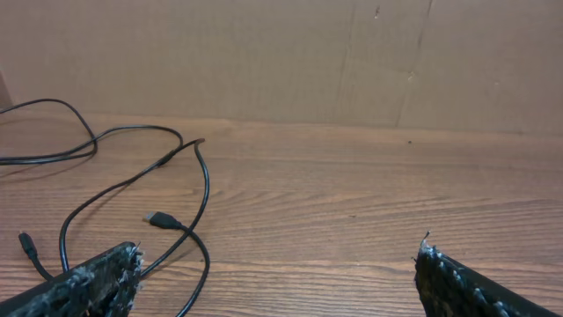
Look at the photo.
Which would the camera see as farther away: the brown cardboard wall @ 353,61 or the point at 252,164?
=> The brown cardboard wall @ 353,61
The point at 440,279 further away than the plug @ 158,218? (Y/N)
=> N
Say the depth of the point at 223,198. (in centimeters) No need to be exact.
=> 38 cm
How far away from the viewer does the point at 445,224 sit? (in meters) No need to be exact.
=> 0.37 m
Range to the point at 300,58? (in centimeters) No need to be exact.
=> 57 cm
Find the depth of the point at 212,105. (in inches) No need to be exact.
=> 24 in
